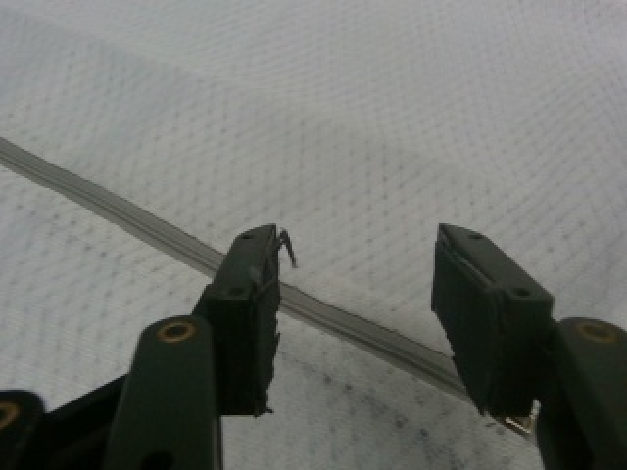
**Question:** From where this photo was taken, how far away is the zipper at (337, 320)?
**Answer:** 152 mm

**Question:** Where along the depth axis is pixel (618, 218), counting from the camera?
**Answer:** 176 mm

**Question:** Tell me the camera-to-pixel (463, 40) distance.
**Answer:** 230 mm

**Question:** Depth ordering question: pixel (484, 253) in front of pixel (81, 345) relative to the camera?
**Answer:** yep

